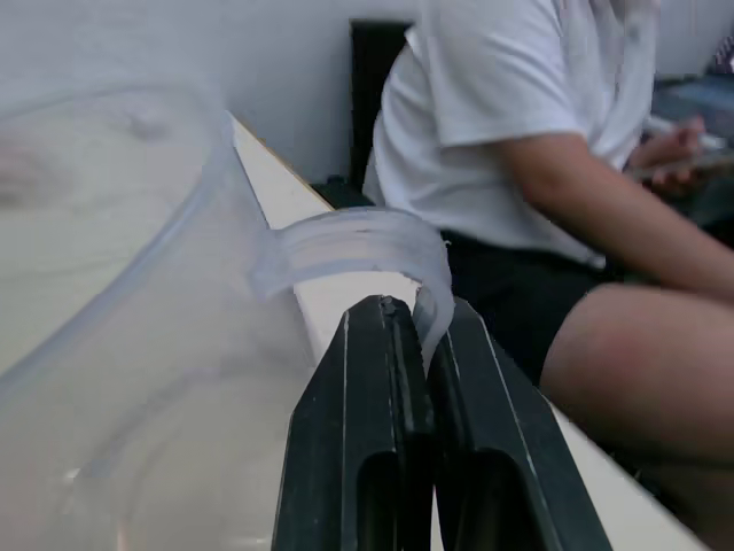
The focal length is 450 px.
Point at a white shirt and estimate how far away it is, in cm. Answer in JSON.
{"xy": [487, 71], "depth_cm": 52.5}
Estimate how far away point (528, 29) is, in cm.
50.7
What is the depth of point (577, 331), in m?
0.39
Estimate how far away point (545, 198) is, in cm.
51.6
